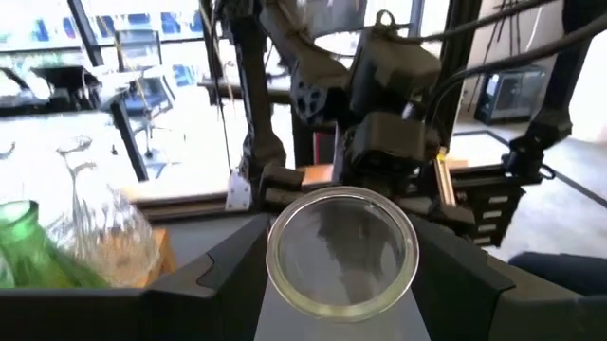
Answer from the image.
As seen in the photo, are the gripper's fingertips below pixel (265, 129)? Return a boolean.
True
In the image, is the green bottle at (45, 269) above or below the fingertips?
Below
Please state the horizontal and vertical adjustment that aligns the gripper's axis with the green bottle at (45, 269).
Left: 19.7 centimetres, down: 8.3 centimetres
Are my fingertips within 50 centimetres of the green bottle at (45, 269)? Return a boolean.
True
